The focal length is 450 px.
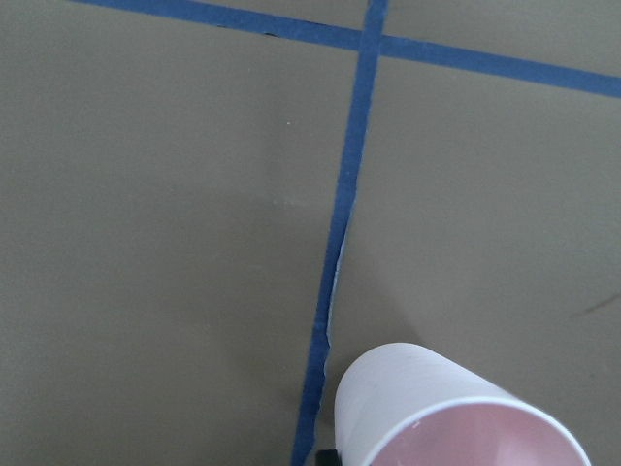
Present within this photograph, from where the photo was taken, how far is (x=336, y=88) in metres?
0.215

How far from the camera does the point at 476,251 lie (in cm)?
21.8

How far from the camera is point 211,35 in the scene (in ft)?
0.697

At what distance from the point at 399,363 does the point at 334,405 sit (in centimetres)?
4.5

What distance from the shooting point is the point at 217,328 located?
0.701 feet

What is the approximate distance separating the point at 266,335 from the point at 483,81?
0.160 meters

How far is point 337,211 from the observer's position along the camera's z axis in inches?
8.47

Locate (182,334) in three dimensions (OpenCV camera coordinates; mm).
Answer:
(-60, 47, 213)

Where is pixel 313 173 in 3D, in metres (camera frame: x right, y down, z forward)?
(0.001, -0.030, 0.215)

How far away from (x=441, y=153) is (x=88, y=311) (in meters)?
0.183

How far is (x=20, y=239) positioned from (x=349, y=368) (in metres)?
0.165

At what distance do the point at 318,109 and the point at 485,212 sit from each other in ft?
0.309

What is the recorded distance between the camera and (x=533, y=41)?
0.218 m

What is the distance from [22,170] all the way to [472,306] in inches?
8.74

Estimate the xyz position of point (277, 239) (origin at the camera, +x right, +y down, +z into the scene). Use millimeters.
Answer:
(-16, 2, 214)

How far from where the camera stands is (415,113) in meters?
0.216

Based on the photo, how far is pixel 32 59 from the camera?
210 mm

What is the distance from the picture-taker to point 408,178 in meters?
0.216
